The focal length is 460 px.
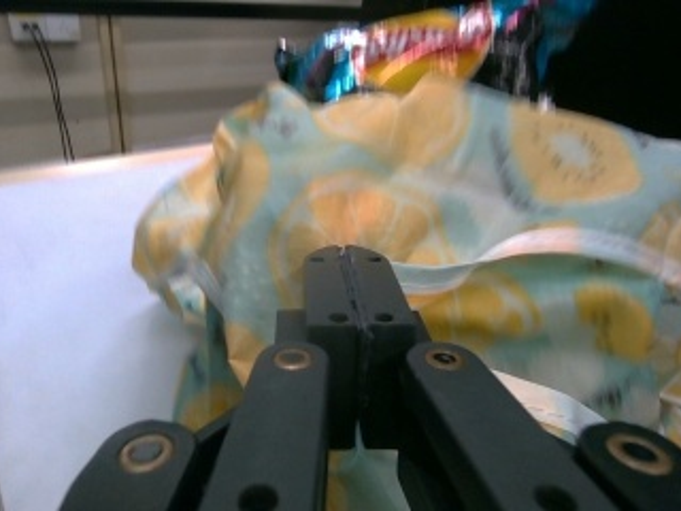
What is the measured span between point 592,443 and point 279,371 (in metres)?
0.04

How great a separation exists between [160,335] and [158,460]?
0.795 feet

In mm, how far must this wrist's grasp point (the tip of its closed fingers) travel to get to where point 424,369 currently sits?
47

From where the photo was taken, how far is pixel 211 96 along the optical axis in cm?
164.4

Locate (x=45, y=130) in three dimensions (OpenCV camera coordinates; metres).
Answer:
(-0.893, -0.378, 1.318)

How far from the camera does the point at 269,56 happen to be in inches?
66.97

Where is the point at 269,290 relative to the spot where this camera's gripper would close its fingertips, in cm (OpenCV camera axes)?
(-2.0, 0.3, 1.8)

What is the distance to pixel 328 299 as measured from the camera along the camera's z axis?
0.09 meters

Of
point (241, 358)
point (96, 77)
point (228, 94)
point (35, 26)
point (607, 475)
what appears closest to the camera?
point (607, 475)

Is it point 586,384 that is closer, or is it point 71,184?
point 586,384

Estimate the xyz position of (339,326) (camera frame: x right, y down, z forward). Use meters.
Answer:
(0.000, 0.012, 0.080)

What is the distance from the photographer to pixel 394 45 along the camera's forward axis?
192 mm

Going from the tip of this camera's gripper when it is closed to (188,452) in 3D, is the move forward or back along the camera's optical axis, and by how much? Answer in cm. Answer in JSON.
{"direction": "back", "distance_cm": 6.1}

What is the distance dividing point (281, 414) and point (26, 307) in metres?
0.29

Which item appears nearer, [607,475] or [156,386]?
[607,475]

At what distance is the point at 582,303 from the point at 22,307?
301 mm

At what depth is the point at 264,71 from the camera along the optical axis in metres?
1.73

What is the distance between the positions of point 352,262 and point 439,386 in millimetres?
45

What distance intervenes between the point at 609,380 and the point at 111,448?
0.418 ft

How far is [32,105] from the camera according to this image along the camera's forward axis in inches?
49.54

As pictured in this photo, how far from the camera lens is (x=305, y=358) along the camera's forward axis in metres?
0.07

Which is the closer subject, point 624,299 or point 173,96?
point 624,299

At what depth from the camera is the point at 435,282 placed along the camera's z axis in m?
0.13

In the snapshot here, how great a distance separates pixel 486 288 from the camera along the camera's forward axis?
0.14 m

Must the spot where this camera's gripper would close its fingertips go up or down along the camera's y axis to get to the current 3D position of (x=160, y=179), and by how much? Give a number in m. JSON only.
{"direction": "up", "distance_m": 0.082}

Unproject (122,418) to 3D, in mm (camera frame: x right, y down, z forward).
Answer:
(-111, 83, 226)

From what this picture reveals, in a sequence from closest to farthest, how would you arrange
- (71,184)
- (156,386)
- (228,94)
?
(156,386), (71,184), (228,94)
